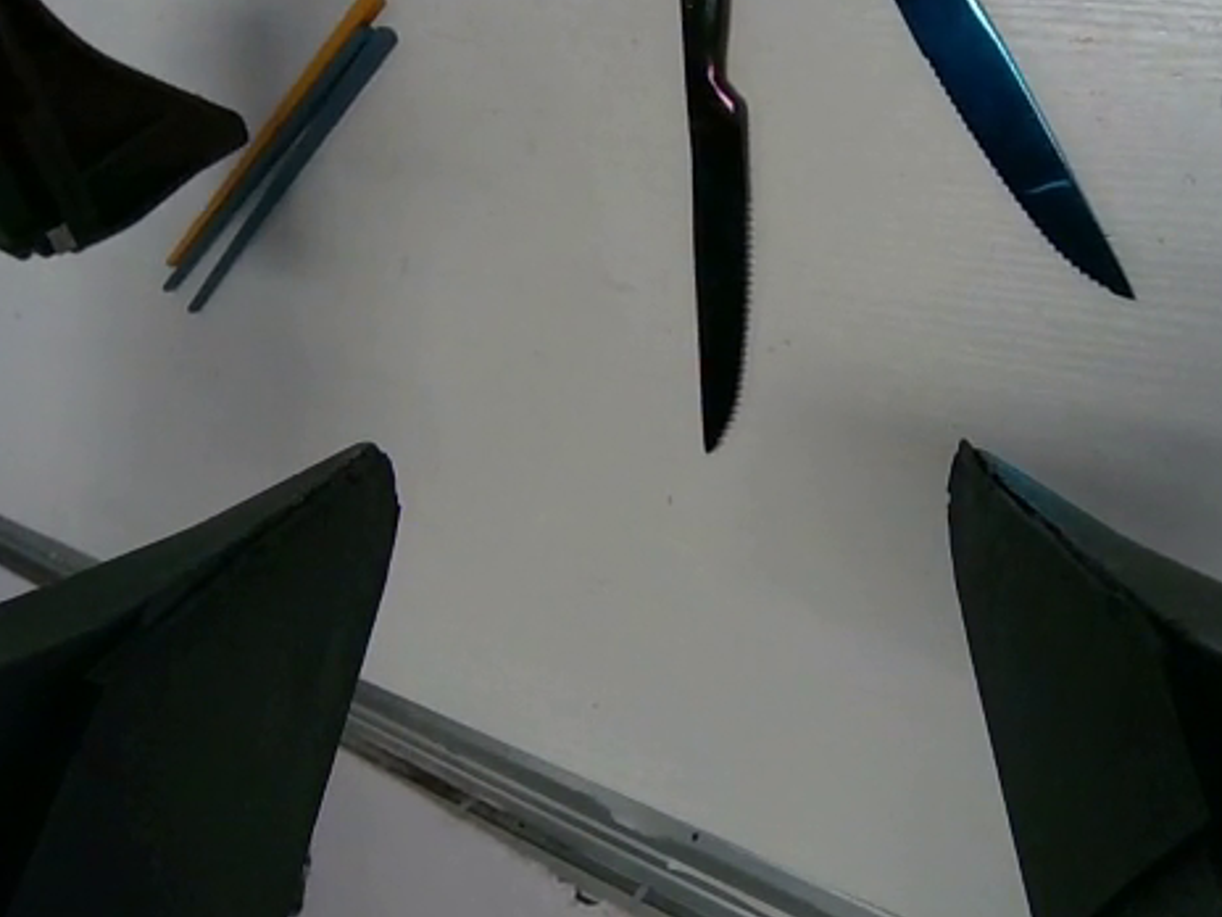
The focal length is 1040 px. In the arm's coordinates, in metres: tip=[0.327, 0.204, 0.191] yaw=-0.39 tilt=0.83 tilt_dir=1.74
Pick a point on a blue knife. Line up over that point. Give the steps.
Blue knife: at (957, 35)
Spot straight below the gripper: (998, 305)
Gap right in the image ~ -0.016 m
Gap up in the image ~ 0.075 m
Image right, in the arm's axes = (cos(yaw), sin(yaw)) = (cos(-0.39), sin(-0.39)) = (0.925, -0.380)
Image up, in the arm's axes = (-sin(yaw), cos(yaw)) = (0.380, 0.925)
Move = gap right * image right + gap up * image up = -0.016 * (0.925, -0.380) + 0.075 * (0.380, 0.925) = (0.014, 0.075) m
Goal = tip + move = (0.327, 0.204) + (0.014, 0.075) = (0.341, 0.279) m
Distance to move = sqrt(0.014**2 + 0.075**2) = 0.076 m
Lined up to begin with (within 0.02 m)? 0.076 >= 0.02, so no
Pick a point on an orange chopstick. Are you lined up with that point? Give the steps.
Orange chopstick: at (372, 1)
Spot straight below the gripper: (998, 305)
Gap right in the image ~ -0.239 m
Gap up in the image ~ 0.095 m
Image right, in the arm's axes = (cos(yaw), sin(yaw)) = (cos(-0.39), sin(-0.39)) = (0.925, -0.380)
Image up, in the arm's axes = (-sin(yaw), cos(yaw)) = (0.380, 0.925)
Move = gap right * image right + gap up * image up = -0.239 * (0.925, -0.380) + 0.095 * (0.380, 0.925) = (-0.185, 0.179) m
Goal = tip + move = (0.327, 0.204) + (-0.185, 0.179) = (0.142, 0.383) m
Distance to move = sqrt((-0.185)**2 + 0.179**2) = 0.257 m
Lined up (within 0.02 m)? 0.257 >= 0.02, so no
